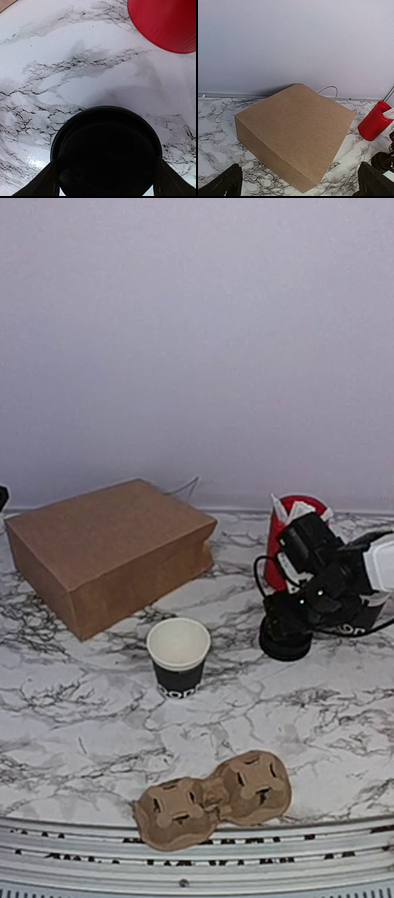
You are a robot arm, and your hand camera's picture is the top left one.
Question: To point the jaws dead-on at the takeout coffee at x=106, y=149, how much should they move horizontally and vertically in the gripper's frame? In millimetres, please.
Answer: 0 to the left, 19 up

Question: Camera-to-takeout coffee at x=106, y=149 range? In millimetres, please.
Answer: 87

